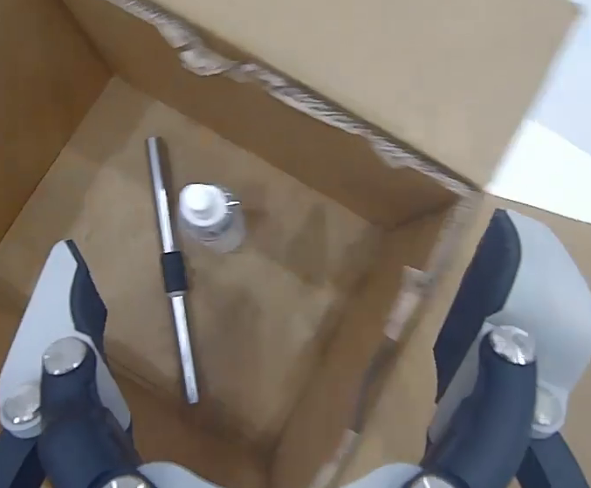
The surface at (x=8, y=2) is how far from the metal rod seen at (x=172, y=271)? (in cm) Best guess: 21.7 centimetres.
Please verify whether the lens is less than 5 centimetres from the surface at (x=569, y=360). No.
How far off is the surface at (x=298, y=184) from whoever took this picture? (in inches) It's roughly 14.6 inches from the lens.
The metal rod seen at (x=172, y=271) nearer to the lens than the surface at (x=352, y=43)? No.
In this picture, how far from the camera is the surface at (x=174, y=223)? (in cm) It's roughly 35.8 centimetres from the lens.
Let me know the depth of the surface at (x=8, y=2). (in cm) 23.5 centimetres or so.
